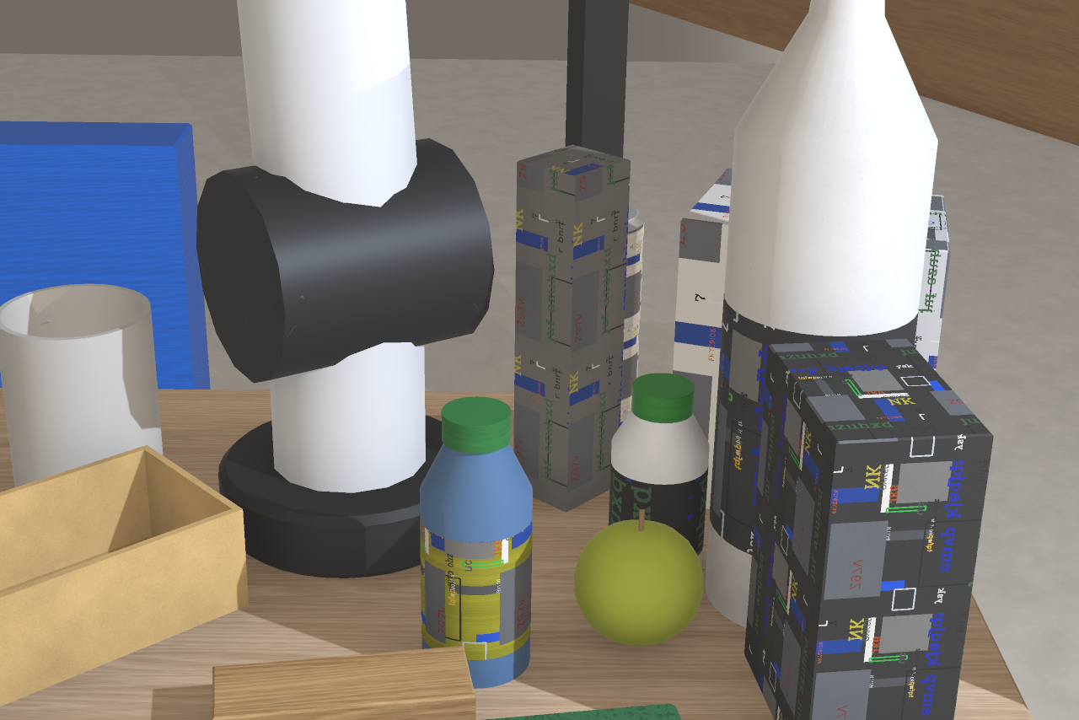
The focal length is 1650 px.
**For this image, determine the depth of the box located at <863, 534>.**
63.2 centimeters

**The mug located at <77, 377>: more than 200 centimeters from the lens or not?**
no

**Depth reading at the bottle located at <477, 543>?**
70.5 centimeters

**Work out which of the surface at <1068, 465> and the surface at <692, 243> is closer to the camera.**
the surface at <692, 243>

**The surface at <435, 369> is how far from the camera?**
303.5 centimeters

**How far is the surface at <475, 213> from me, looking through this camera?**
80.2 centimeters

